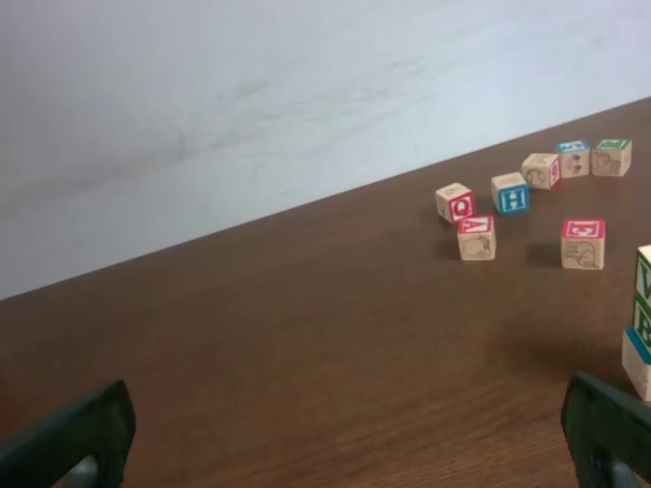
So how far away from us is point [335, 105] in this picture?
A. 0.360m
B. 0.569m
B
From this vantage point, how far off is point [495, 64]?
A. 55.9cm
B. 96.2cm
A
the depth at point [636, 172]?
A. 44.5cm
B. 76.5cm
A
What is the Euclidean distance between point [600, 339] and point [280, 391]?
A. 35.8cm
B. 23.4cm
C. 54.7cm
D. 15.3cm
B
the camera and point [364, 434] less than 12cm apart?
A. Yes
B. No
B
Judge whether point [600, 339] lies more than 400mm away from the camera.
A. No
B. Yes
A
